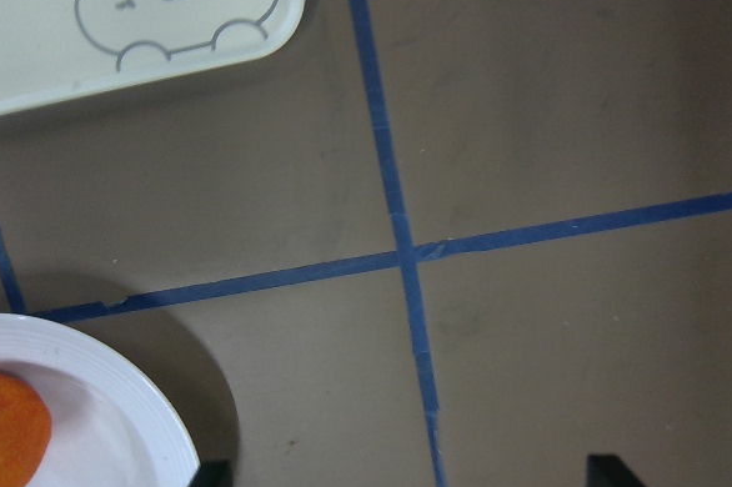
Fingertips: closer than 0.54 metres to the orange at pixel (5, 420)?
Yes
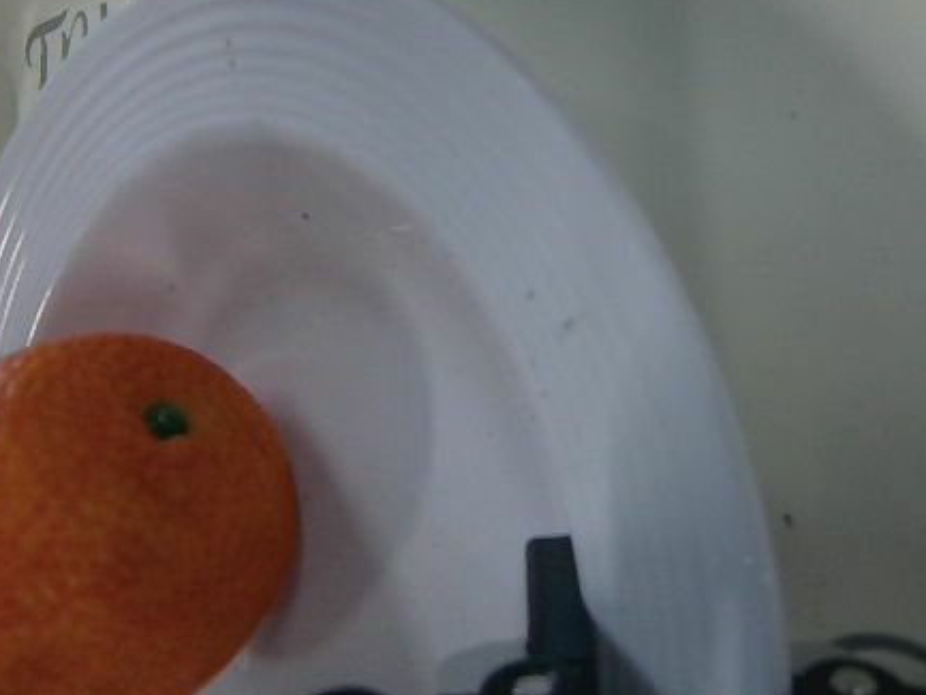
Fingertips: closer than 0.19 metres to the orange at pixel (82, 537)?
Yes
